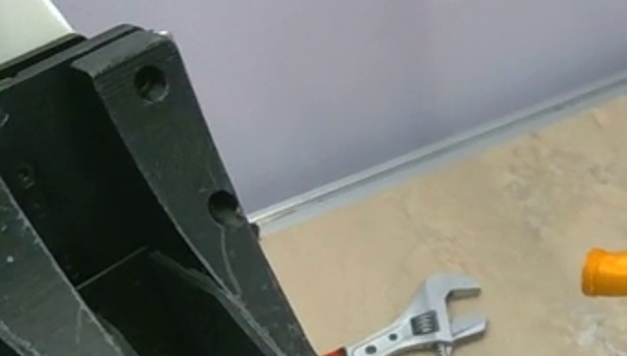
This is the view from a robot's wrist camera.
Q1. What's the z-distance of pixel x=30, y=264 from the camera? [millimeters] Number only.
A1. 165

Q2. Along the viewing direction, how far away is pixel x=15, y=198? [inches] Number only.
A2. 7.1

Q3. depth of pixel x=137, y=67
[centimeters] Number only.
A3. 18.1

